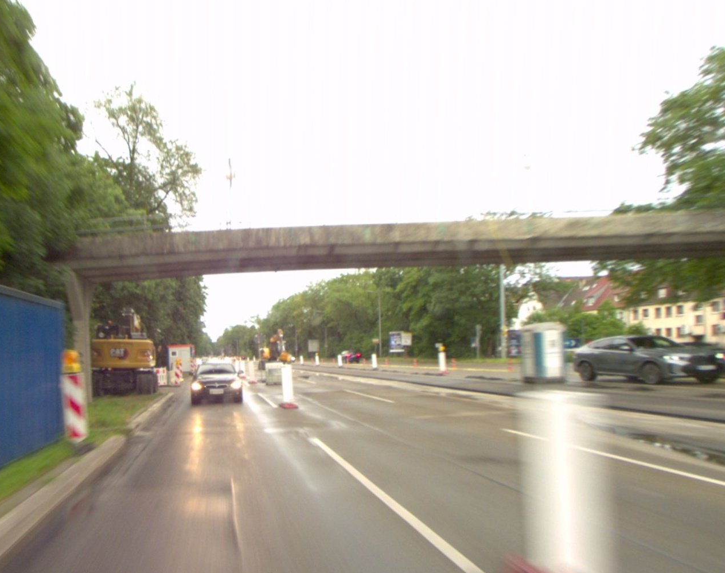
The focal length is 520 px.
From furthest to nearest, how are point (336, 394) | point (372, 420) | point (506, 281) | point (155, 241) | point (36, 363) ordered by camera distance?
point (506, 281)
point (336, 394)
point (155, 241)
point (372, 420)
point (36, 363)

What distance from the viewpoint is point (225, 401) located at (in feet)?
53.8

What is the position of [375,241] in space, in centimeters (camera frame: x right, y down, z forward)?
(22, -142, 1833)

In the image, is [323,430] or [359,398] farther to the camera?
[359,398]

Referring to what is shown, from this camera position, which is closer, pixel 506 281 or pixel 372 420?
pixel 372 420

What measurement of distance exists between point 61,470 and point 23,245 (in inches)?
336

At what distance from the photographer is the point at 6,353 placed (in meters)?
5.50

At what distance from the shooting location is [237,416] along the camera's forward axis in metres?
13.8

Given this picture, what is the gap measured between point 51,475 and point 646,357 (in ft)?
65.3

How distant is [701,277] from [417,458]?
1658 inches

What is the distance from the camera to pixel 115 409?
13.9m

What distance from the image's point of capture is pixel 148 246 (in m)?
16.2

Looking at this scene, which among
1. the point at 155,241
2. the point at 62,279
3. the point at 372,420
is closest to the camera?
the point at 372,420

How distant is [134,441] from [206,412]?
16.6 ft

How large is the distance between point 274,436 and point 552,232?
1330cm

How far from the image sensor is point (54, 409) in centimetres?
705

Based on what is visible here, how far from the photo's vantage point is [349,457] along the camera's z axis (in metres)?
8.30

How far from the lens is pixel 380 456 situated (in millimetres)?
8289

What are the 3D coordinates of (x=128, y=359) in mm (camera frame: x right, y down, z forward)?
(-9665, 2890, 19952)

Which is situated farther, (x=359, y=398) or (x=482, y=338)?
(x=482, y=338)

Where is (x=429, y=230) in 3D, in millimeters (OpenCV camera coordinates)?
(1921, -1779, 18956)

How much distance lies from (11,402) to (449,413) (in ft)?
34.2

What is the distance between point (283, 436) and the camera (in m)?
10.2
